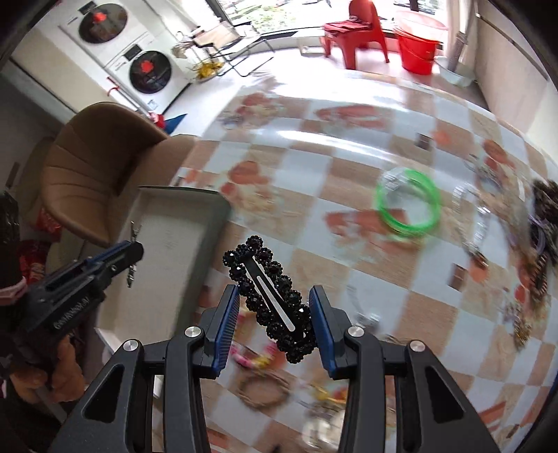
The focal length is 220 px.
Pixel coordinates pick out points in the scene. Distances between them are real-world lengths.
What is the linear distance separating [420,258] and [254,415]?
0.836 ft

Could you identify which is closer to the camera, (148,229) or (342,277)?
(342,277)

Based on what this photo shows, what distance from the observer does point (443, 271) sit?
6.72 inches

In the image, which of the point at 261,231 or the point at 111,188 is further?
the point at 111,188

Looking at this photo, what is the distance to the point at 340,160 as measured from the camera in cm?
25.2

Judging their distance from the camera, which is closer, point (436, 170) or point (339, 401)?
point (339, 401)

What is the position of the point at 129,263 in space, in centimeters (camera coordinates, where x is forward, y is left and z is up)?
(16.4, 13.2, -2.4)

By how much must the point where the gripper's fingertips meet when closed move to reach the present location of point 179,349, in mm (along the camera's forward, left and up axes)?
(-66, 34, -3)

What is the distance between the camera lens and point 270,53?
1.490 metres

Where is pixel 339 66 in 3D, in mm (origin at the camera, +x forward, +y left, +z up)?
(1134, -478, 1249)

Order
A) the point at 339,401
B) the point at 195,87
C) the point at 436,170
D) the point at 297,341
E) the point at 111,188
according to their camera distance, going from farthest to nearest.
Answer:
the point at 195,87 → the point at 111,188 → the point at 436,170 → the point at 339,401 → the point at 297,341

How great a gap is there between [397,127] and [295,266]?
0.778ft

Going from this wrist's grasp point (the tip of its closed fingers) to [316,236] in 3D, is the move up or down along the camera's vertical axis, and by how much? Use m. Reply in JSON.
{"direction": "up", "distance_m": 0.038}

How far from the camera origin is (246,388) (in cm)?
20.1

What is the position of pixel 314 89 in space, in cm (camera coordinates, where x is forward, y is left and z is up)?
(30.5, -7.2, 26.1)

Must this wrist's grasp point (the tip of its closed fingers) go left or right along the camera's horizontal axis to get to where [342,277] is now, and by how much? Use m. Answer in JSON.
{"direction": "right", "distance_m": 0.070}

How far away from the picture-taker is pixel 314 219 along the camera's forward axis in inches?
9.47

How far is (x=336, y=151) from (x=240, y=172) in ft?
0.456

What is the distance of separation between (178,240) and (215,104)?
1609 millimetres

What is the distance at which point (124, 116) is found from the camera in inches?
22.03

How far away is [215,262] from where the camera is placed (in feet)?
0.873

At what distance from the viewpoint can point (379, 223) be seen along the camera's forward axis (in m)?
0.213

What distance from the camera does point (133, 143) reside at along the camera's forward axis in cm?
67.0

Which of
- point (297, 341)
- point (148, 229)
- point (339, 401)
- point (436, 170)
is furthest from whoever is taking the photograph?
point (148, 229)

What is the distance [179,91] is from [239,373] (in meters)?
2.534

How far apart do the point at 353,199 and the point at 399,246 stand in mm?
75

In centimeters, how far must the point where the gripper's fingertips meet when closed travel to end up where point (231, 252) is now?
3.9
